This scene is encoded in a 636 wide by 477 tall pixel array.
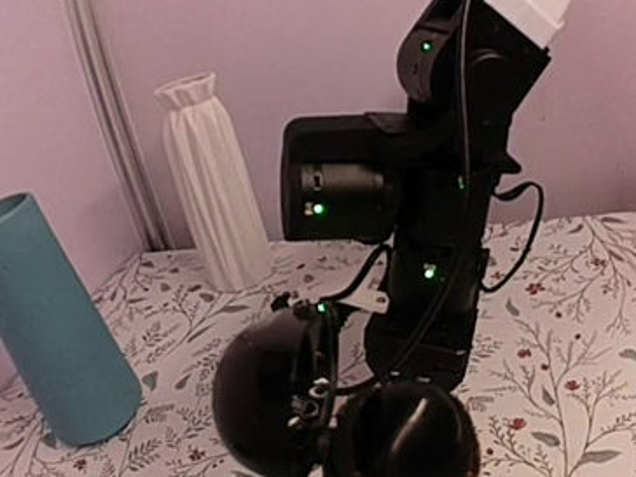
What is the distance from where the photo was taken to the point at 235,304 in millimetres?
658

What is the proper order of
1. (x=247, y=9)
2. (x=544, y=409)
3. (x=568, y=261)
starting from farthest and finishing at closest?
1. (x=247, y=9)
2. (x=568, y=261)
3. (x=544, y=409)

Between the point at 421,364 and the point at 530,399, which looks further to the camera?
the point at 530,399

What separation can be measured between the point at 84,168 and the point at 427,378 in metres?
0.594

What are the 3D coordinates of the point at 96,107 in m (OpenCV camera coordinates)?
(-0.319, -0.183, 0.803)

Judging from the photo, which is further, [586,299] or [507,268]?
[507,268]

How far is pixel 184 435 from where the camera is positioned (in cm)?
48.0

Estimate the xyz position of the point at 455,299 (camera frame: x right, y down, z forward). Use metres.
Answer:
(0.084, 0.038, 0.357)

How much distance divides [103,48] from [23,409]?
0.493m

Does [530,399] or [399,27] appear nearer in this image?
[530,399]

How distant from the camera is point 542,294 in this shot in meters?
0.530

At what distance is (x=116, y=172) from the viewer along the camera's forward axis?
0.842m

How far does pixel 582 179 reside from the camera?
673mm

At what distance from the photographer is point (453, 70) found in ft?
0.977

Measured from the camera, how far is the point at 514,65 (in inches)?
11.57

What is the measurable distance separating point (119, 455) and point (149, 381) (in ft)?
0.325

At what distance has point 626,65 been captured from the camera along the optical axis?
1.952 ft

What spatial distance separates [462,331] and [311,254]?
37.5 centimetres

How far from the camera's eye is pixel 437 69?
0.984ft

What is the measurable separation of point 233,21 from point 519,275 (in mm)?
462

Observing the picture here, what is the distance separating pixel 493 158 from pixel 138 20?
0.604 m

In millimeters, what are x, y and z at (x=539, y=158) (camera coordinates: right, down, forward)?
(265, -97, 678)

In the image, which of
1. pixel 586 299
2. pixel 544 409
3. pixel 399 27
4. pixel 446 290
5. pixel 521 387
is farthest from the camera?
pixel 399 27
